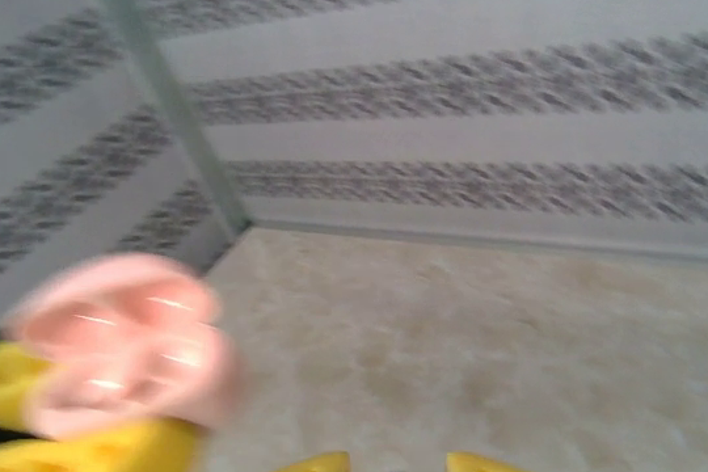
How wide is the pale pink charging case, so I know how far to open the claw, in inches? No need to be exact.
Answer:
Around 2 inches
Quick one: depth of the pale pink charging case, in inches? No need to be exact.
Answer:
Around 5 inches
